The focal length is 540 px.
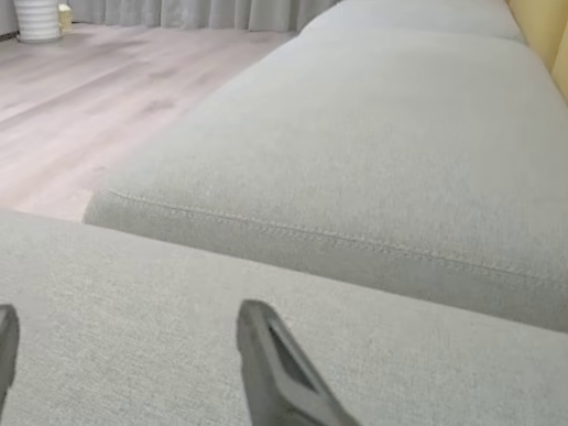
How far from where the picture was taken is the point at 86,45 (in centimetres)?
321.4

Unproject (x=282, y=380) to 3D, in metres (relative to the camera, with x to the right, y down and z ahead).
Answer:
(0.000, 0.026, 0.087)

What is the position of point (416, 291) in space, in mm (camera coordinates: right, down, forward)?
(114, 72, 535)

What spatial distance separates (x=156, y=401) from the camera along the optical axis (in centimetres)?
25.8

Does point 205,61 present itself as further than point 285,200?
Yes

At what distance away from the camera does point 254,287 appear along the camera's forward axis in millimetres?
382

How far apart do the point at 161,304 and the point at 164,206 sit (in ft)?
0.840

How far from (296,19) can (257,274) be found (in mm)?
3551

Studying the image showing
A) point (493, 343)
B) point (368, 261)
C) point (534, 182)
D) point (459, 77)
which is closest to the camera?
point (493, 343)

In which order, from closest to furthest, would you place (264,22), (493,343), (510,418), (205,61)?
(510,418), (493,343), (205,61), (264,22)

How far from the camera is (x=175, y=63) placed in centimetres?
281.8

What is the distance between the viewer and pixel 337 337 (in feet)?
1.098

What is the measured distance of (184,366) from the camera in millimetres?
285

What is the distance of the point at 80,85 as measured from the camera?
93.64 inches

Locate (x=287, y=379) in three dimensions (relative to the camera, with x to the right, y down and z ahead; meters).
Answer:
(0.001, 0.026, 0.088)

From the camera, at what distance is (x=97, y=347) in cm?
28.9

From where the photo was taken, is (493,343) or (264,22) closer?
(493,343)

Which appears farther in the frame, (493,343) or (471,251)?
(471,251)

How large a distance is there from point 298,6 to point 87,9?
1.537 m

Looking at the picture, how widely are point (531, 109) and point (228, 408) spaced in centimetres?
77.7

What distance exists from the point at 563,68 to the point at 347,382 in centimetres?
116.8

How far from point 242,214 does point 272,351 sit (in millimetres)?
480

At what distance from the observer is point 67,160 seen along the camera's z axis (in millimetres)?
1559
